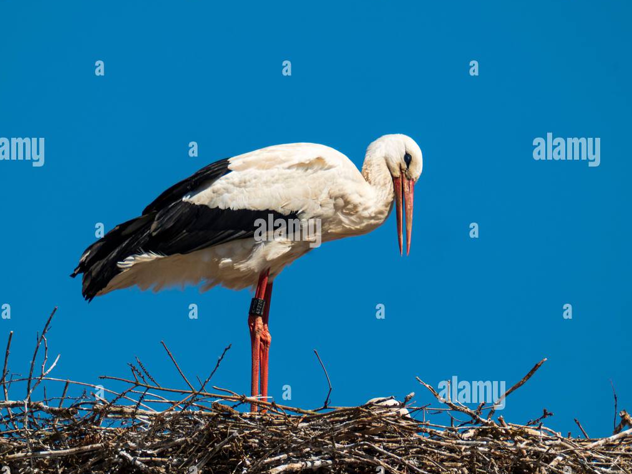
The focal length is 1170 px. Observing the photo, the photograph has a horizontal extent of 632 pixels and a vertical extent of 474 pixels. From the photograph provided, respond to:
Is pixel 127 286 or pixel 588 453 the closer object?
pixel 588 453

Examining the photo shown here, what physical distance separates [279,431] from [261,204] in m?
2.29

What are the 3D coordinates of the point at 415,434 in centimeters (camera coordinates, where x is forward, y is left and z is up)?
(536, -46, -90)

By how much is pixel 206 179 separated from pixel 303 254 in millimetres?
807

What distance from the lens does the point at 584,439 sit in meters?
5.57

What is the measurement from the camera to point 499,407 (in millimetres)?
5422

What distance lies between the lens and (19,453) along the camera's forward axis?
5232 mm

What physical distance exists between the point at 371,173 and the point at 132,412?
2.69 metres

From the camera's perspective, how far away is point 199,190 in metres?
7.33

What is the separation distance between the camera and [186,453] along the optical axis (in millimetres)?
5208

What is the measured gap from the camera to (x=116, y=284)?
7.27m

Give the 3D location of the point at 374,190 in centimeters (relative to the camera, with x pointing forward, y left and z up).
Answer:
(743, -37, 29)

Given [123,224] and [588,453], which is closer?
[588,453]

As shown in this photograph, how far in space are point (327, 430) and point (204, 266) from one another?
2447mm

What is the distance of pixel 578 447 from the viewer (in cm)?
525

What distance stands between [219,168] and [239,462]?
2628mm

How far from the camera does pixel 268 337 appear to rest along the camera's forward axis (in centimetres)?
759

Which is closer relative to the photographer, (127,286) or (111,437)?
(111,437)

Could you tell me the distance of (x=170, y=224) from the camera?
282 inches

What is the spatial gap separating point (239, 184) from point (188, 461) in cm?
251

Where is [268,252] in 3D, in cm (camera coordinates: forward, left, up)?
(727, 29, -10)
